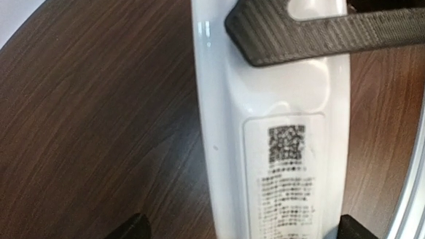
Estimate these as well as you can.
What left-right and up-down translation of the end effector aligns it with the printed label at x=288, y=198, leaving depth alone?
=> 1.4 centimetres right, 2.9 centimetres up
